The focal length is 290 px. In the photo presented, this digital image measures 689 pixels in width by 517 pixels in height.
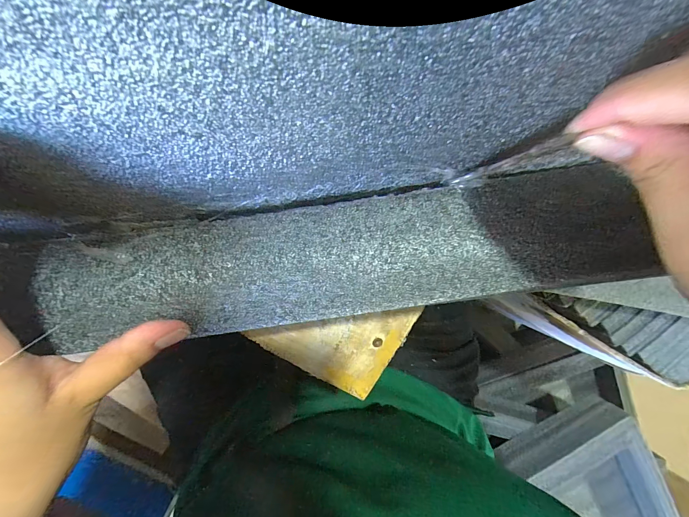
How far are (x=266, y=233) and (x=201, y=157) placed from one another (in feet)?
0.175

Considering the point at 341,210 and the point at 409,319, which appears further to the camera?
the point at 409,319

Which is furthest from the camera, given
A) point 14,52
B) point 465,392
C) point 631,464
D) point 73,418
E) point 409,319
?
point 631,464

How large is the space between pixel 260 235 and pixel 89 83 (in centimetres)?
9.5

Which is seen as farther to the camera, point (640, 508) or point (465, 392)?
point (640, 508)

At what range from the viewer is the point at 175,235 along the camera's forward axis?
0.175 m

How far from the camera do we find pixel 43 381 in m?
0.138

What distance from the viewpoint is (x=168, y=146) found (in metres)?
0.129

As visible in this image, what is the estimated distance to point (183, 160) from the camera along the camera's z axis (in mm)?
138

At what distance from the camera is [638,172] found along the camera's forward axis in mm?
114

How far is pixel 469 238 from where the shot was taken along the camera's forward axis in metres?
0.171

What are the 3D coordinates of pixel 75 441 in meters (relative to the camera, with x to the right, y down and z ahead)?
(-0.136, 0.092, 0.148)

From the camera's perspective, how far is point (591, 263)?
0.159 m

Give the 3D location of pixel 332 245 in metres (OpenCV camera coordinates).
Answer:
(-0.007, -0.008, 0.175)

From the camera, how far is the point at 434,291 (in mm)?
168

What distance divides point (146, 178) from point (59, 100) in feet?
0.138

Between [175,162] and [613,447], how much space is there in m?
0.926

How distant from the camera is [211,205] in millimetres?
168

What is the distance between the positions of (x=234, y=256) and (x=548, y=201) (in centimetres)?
18.9

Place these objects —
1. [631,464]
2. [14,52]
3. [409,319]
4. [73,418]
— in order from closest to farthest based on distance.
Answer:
[14,52] → [73,418] → [409,319] → [631,464]

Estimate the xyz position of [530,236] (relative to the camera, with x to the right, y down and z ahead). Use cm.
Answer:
(10.6, -1.3, 16.8)

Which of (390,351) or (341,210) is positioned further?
(390,351)

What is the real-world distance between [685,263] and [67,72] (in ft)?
0.756
